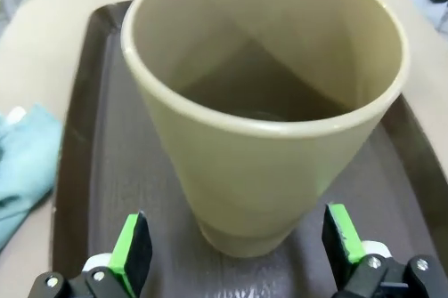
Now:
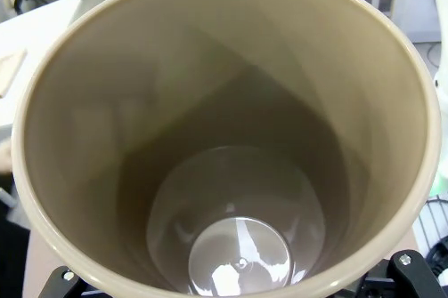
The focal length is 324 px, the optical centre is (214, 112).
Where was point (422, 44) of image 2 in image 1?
hidden
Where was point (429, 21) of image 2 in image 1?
[415, 4]
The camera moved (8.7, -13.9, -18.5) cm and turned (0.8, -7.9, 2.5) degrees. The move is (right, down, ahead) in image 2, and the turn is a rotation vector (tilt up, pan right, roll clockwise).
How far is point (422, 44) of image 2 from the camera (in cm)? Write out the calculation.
In image 1: hidden, so can't triangulate
Depth by eye ~ 186.9 cm
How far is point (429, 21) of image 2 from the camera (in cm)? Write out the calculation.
In image 1: (415, 4)
Lens distortion: too large to triangulate
Depth by eye ~ 169.8 cm
